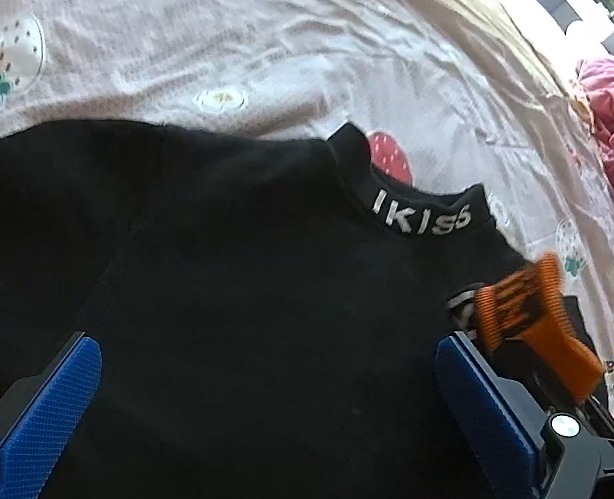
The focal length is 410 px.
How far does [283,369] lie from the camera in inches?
7.58

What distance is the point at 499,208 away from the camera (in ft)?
1.262

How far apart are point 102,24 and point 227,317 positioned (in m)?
0.212

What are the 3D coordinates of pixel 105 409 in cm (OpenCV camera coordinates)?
(-7.6, 6.3, 13.7)

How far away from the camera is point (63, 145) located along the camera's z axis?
165 millimetres

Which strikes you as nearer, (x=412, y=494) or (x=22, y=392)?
(x=22, y=392)

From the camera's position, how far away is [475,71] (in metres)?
0.488

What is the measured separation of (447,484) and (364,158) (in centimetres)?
21.9

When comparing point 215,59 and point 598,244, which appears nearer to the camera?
point 215,59

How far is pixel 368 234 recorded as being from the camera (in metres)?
0.268

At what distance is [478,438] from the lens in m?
0.088

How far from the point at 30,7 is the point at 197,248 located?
0.210m

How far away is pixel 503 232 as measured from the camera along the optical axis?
0.372m

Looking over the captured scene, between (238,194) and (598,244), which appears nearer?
(238,194)

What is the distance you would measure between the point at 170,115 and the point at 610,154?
0.945 m

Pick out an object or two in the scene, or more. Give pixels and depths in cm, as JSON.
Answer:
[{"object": "strawberry-print bed sheet", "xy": [133, 21], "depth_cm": 23.8}]

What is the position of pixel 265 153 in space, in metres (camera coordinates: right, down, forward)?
(-0.023, -0.055, 0.232)

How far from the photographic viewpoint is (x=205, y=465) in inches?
5.85
